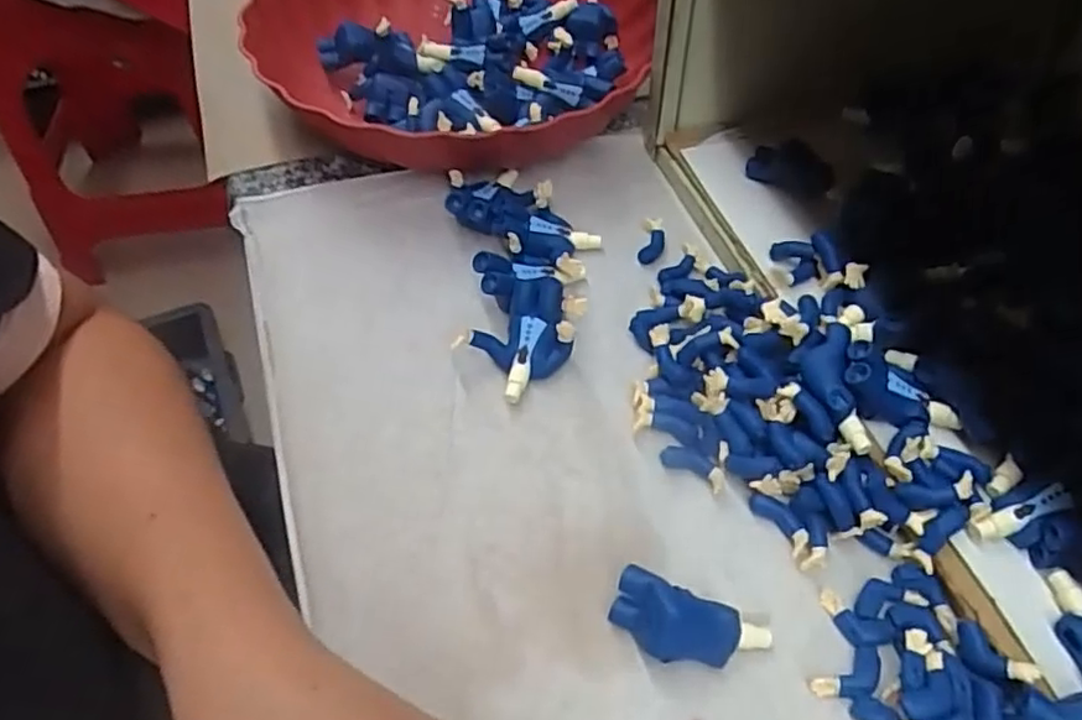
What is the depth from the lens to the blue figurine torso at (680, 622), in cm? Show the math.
Opposite edges: (618, 581), (770, 648)
Actual size parallel to the image plane ≈ 5.9 cm
Size in the image = √((770 − 618)² + (648 − 581)²) = 166 px
Focal length ≈ 740 px
Distance from the camera = focal length × actual size ÷ size in the image = 740 × 5.9 ÷ 166 = 26.3 cm
